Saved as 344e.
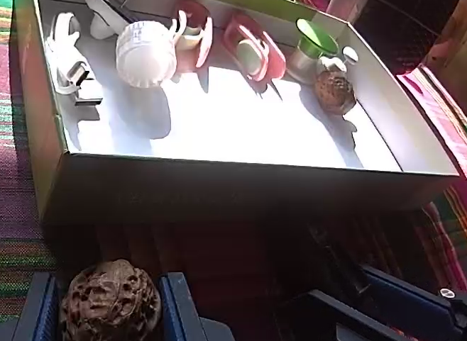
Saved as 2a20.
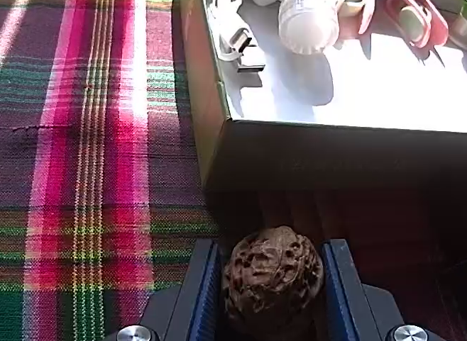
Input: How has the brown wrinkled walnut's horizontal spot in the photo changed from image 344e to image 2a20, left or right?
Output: Right
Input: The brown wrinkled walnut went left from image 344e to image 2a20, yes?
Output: No
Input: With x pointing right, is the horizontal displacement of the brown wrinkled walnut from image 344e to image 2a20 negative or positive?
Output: Positive
